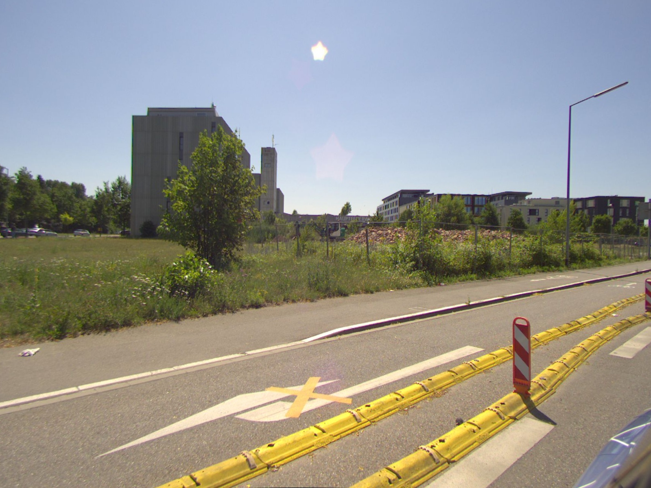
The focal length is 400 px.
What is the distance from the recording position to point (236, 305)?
7736mm

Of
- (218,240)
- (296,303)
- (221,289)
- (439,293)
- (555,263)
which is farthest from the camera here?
(555,263)

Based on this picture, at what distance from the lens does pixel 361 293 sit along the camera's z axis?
1035 centimetres

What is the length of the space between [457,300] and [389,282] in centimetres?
223

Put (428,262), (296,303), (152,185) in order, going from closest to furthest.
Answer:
1. (296,303)
2. (428,262)
3. (152,185)

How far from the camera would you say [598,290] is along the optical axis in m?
13.2

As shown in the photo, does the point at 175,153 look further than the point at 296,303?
Yes

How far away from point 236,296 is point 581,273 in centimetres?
1746

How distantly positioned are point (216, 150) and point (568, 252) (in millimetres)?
20217

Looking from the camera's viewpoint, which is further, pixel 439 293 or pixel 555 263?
pixel 555 263

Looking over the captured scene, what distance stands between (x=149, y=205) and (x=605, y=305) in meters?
79.8

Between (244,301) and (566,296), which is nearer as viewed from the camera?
(244,301)

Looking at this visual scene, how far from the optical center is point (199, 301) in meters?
7.31

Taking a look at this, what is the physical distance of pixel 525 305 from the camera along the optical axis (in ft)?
32.4

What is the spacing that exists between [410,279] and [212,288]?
6381 mm

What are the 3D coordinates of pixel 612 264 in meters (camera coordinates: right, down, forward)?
(17.81, 1.21, 26.47)

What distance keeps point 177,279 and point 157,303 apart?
93 centimetres

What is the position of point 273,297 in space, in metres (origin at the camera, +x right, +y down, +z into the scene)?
(-1.12, 1.10, 8.63)

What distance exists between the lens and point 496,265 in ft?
56.2

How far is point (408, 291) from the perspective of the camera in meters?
10.9

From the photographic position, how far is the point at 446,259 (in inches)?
575

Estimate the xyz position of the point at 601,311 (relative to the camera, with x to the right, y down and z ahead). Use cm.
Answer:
(565, 133, 870)

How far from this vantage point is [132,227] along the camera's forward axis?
255ft
